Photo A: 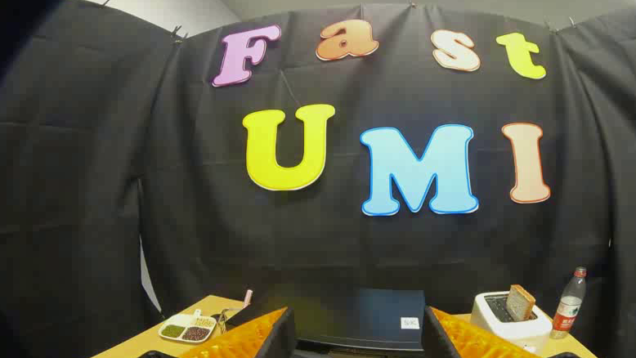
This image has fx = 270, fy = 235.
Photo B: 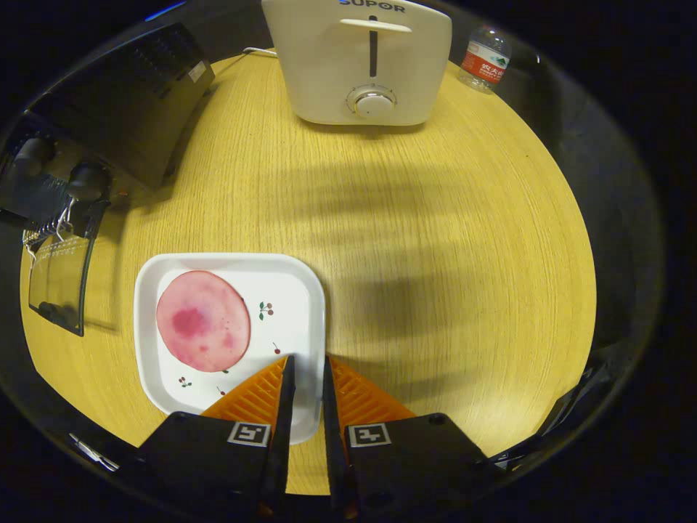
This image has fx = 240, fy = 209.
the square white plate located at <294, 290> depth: 15.0 centimetres
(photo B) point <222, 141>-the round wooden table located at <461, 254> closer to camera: the round wooden table located at <461, 254>
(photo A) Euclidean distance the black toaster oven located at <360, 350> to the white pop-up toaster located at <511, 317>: 33.6 centimetres
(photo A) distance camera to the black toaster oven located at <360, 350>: 27.7 centimetres
